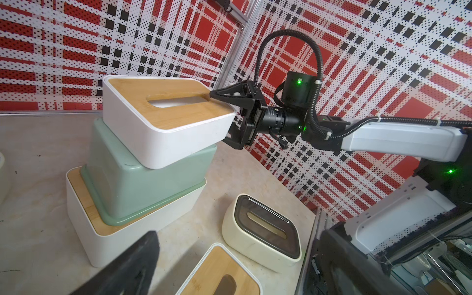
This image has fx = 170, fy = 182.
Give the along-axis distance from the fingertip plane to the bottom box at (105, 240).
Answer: Around 8.5 centimetres.
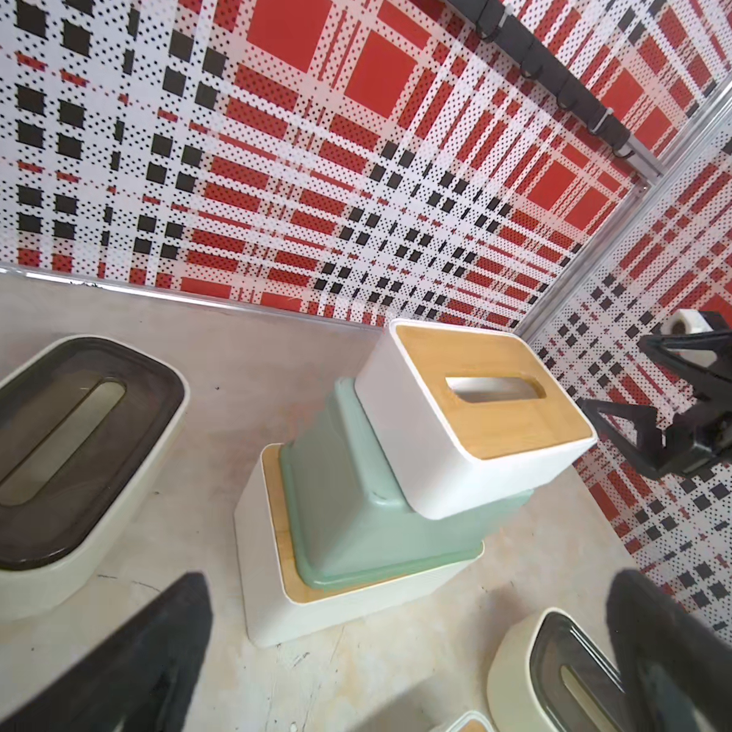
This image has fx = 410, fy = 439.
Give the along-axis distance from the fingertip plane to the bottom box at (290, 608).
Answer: Around 12.6 centimetres.
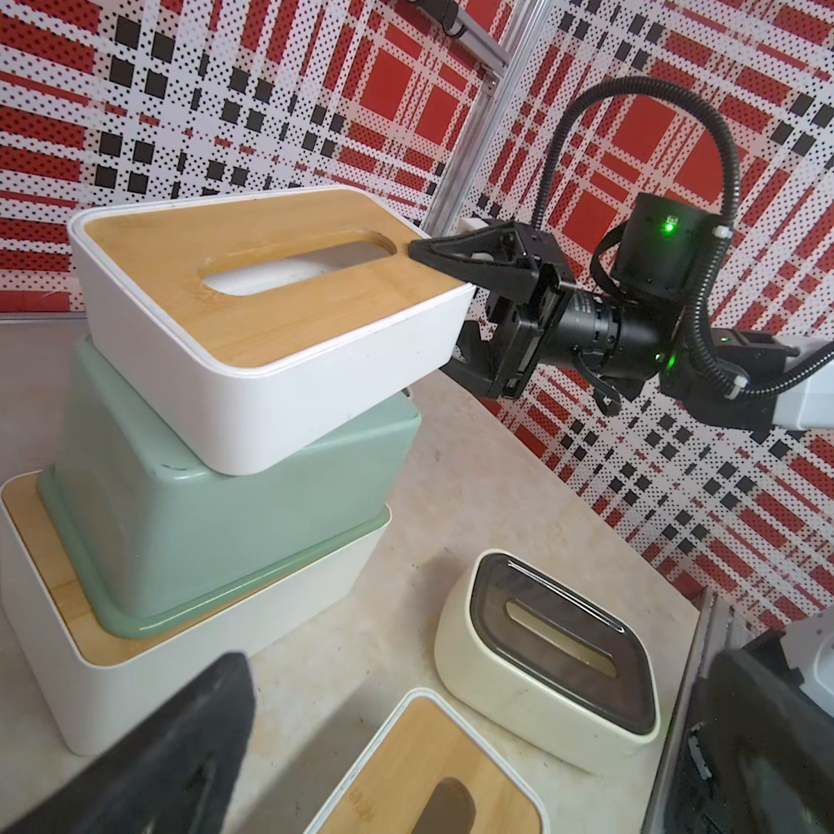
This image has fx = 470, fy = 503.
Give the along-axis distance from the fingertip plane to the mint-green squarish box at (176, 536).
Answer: Around 10.7 centimetres.
